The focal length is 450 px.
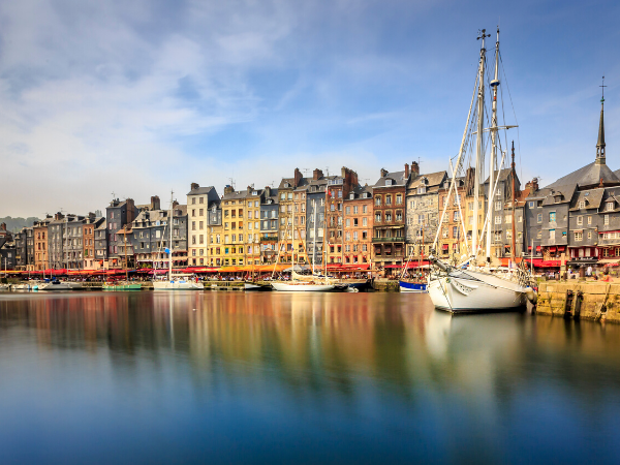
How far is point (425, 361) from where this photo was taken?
17500mm

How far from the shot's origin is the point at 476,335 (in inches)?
898

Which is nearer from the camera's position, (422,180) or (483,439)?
(483,439)

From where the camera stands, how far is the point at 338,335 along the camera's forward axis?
76.3 feet

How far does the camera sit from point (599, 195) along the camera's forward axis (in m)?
54.9

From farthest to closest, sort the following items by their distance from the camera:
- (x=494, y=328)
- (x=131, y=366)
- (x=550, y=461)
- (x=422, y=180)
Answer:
(x=422, y=180) > (x=494, y=328) > (x=131, y=366) > (x=550, y=461)

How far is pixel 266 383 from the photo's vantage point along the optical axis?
47.7ft

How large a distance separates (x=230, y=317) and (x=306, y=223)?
157 feet

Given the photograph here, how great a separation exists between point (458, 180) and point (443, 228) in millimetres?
7487

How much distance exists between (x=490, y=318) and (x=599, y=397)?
1595 centimetres

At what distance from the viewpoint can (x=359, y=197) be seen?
7512 cm

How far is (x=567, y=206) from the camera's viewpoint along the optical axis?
56.9 metres

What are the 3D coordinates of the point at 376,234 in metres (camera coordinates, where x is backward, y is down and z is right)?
(-72.88, 0.25, 10.88)

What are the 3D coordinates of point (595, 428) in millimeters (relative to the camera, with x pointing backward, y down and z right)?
(-10922, 4790, 6989)

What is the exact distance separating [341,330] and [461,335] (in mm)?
6360

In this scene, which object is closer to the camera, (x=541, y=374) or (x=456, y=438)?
(x=456, y=438)

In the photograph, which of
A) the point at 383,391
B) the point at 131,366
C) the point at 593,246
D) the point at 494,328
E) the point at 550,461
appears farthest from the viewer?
the point at 593,246

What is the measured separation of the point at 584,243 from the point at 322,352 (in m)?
49.4

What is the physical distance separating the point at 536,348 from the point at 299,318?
1524cm

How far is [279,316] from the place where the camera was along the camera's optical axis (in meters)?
31.7

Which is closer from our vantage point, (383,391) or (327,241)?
(383,391)

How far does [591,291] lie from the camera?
2627 cm

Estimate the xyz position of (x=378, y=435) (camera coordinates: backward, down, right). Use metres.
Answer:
(-10.46, 4.76, 1.61)
